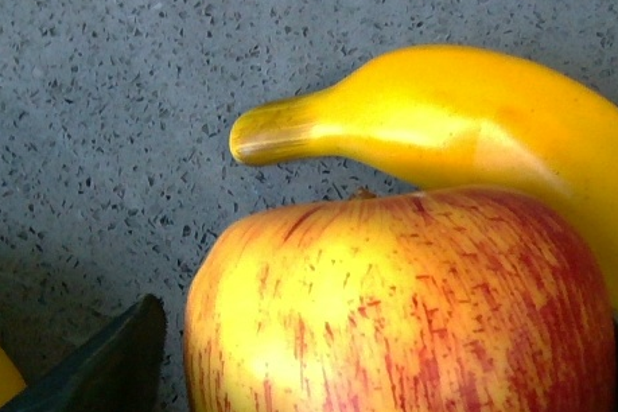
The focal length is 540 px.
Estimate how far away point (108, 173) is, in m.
0.157
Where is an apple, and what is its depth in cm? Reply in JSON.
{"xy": [396, 354], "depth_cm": 6.5}
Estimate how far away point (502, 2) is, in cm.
17.5
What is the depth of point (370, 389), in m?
0.065
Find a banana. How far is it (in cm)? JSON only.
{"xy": [438, 116], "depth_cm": 12.4}
